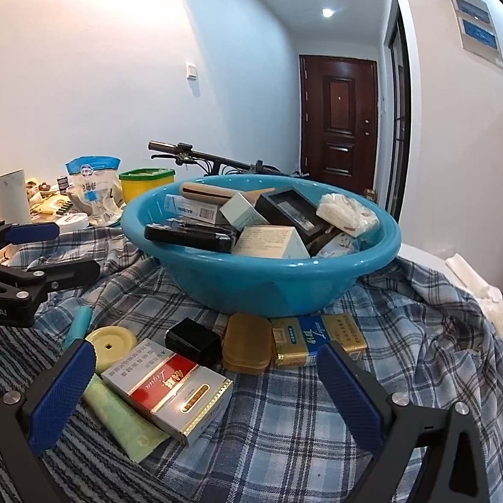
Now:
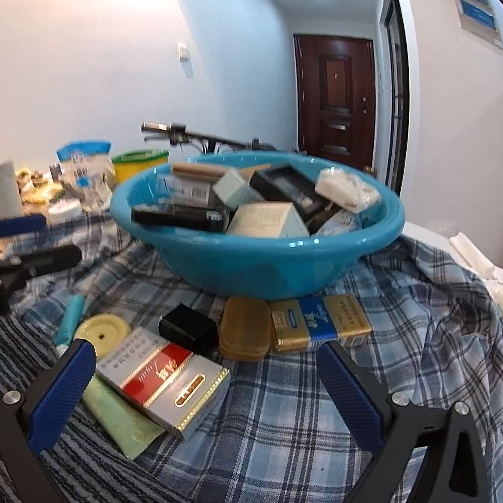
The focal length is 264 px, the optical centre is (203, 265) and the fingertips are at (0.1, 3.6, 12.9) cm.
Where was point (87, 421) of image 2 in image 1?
[94, 425]
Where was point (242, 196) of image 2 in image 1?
[248, 219]
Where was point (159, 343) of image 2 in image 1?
[165, 355]
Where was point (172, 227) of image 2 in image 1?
[183, 245]
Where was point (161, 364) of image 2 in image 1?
[167, 374]
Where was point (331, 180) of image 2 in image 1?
[332, 204]
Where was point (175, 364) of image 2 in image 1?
[181, 374]
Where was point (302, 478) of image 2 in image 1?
[300, 483]
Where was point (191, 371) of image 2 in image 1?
[197, 381]
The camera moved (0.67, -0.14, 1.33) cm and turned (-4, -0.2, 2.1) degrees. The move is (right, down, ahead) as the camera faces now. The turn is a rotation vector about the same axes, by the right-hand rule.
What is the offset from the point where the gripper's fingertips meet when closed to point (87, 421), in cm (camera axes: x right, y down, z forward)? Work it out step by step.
Same point in image 1: (94, 425)
Lens distortion: too large to triangulate
Depth ≈ 14.8 cm
Right of the camera ≈ -8.1 cm
Down from the camera ≈ 10.9 cm
From the fingertips = (right, down, depth) - fingertips = (-8.1, 10.9, 14.8) - (0.1, 3.6, 12.9) = (-8.2, 7.3, 1.9) cm
Between the fingers? no
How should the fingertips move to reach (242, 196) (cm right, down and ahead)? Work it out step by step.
Same point in image 1: (248, 219)
Lens distortion: small
Corrected for the turn = (248, 219) rotated by (4, 0.2, -2.1) degrees = (248, 198)
Disparity in x = 248 - 242 = 6 px, too small to triangulate
Depth ≈ 24.0 cm
Right of the camera ≈ 3.6 cm
Down from the camera ≈ -6.5 cm
From the fingertips = (right, down, depth) - fingertips = (3.6, -6.5, 24.0) - (0.1, 3.6, 12.9) = (3.5, -10.1, 11.1) cm
Between the fingers? no
